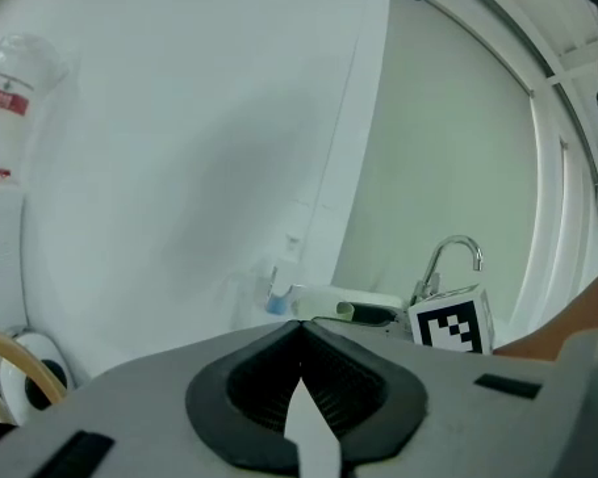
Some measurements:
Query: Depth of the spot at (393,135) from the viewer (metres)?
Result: 0.635 m
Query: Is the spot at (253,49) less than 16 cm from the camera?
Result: no
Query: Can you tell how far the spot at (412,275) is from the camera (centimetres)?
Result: 71.4 cm
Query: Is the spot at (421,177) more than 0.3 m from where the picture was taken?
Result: yes
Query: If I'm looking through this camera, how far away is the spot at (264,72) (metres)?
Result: 0.413 m
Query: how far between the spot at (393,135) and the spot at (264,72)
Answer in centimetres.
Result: 50.0 cm
